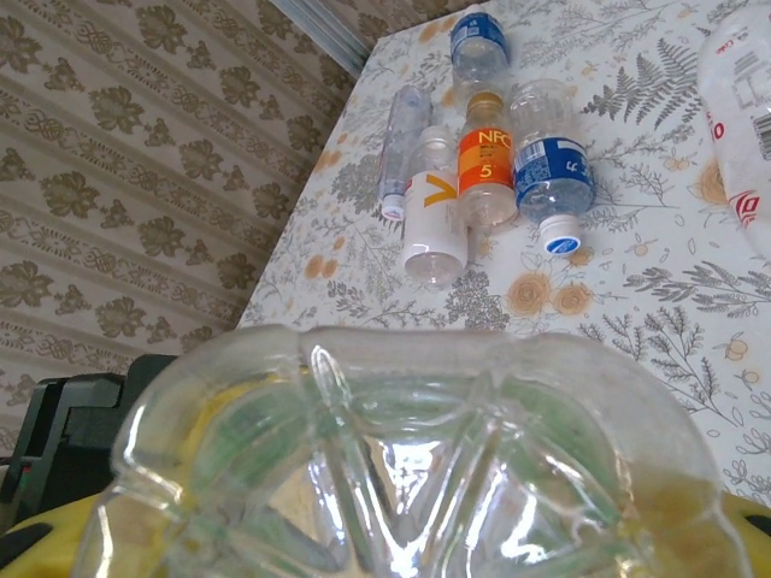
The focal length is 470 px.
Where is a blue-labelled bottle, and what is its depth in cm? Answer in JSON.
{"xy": [552, 174], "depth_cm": 38.1}
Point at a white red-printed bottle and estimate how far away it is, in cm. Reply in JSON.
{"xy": [735, 57], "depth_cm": 32.0}
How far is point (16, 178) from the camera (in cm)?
62.1
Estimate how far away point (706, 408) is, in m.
0.297
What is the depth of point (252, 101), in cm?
80.0
